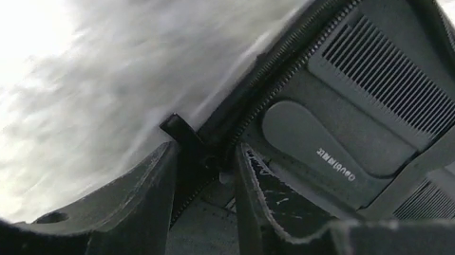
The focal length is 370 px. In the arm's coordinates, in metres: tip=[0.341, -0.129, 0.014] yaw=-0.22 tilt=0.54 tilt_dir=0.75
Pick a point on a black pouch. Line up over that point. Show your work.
Black pouch: pixel (369, 108)
Spot straight below the gripper: (201, 145)
Gap right in the image ≈ 0.077 m
Gap up in the image ≈ 0.007 m
Image right, in the arm's axes = (cos(yaw), sin(yaw)) = (cos(-0.22), sin(-0.22)) = (0.976, -0.218)
Image up, in the arm's axes = (-sin(yaw), cos(yaw)) = (0.218, 0.976)
Move = gap right × image right + gap up × image up = 0.077 × (0.976, -0.218) + 0.007 × (0.218, 0.976) = (0.077, -0.010) m
New position = tip + move = (0.341, -0.129) + (0.077, -0.010) = (0.418, -0.139) m
Distance to move = √(0.077² + (-0.010)²) = 0.078 m
Lined up to begin with (within 0.02 m)? 0.078 ≥ 0.02, so no
